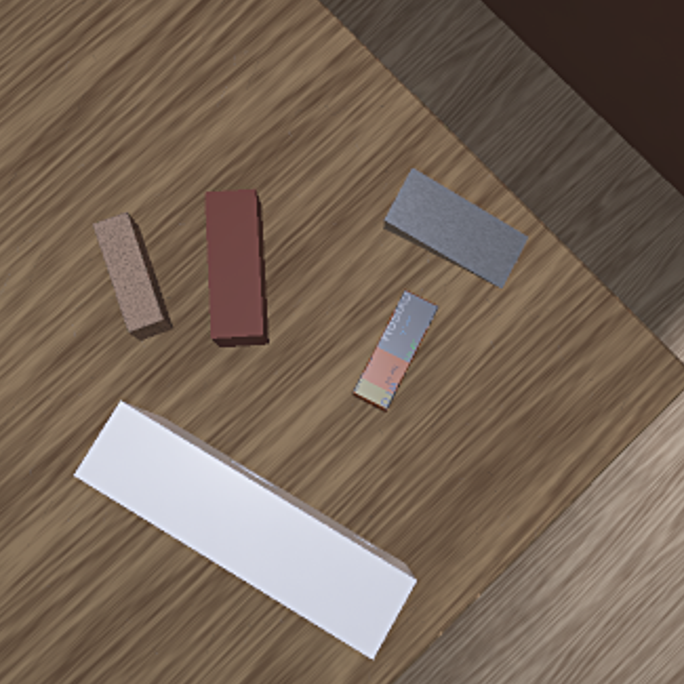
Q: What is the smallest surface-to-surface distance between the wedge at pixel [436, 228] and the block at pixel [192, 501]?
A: 0.194 meters
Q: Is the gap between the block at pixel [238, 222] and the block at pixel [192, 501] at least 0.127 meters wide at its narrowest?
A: no
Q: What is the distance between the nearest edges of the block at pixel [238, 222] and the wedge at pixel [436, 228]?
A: 0.087 meters
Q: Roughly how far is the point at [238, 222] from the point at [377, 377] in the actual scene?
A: 0.142 meters
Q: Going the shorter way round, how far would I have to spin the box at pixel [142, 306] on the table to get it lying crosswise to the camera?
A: 70°
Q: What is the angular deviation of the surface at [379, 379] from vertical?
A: 90°
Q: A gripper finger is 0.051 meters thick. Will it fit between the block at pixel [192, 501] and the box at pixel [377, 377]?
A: yes
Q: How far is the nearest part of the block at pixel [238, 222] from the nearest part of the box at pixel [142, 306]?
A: 0.032 meters
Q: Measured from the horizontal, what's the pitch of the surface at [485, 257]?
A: 15°
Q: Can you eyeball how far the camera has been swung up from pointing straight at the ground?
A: 7°
